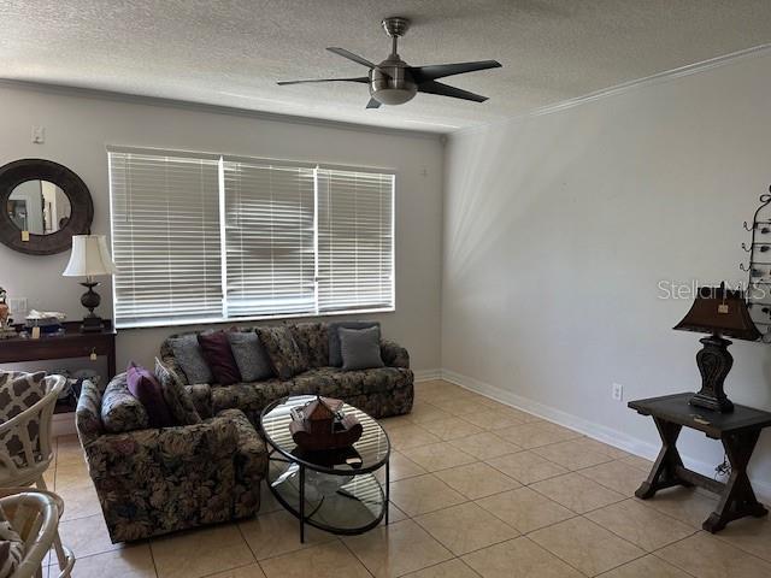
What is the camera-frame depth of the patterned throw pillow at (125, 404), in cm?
269.7
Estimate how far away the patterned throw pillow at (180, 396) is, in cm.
293.0
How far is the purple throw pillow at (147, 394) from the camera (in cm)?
283.8
